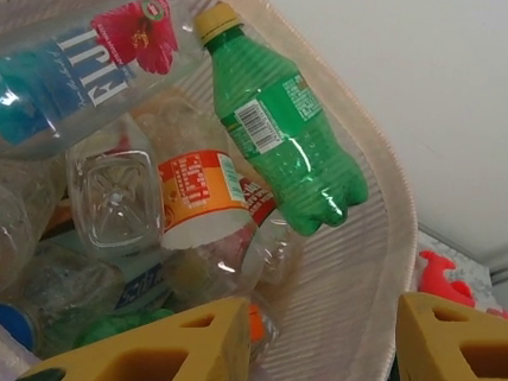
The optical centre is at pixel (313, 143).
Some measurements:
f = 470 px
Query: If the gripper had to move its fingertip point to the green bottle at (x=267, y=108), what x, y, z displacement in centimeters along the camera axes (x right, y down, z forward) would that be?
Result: (-3.0, -5.6, 19.0)
